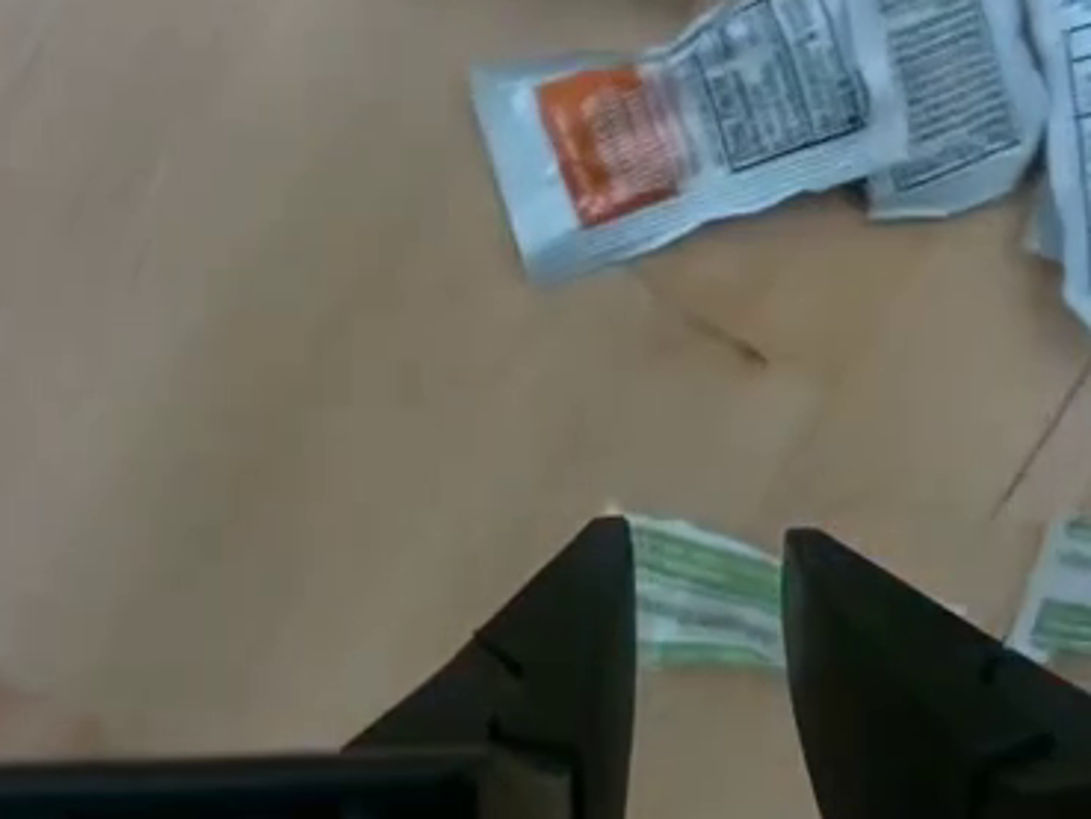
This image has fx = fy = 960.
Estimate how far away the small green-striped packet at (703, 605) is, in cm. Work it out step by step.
True size: about 2.2 cm
Opposite edges: (703, 527), (703, 666)
Apparent size = 666 - 527 = 139 px
Depth = focal length * true size / apparent size = 960 * 2.2 / 139 = 15.2 cm
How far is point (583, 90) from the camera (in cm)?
13.5
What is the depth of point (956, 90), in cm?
13.9
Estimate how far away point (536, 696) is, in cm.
6.7
